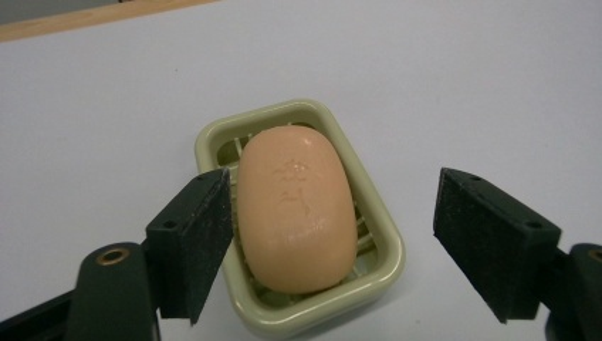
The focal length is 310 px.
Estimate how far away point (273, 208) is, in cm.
13.7
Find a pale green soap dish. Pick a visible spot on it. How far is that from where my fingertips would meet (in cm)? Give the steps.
Where the fingertips would meet: at (327, 191), depth ≈ 11.4 cm
Pale green soap dish: at (277, 314), depth ≈ 13.2 cm
Ahead = object depth - fingertip depth = 13.2 - 11.4 = 1.8 cm
Right of the fingertips ≈ -2.0 cm
Down from the fingertips ≈ 5.4 cm
Distance = √(ahead² + right² + down²) = √(1.8² + (-2.0)² + 5.4²) = 6.0 cm
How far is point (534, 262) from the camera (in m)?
0.064
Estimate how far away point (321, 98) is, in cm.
23.7
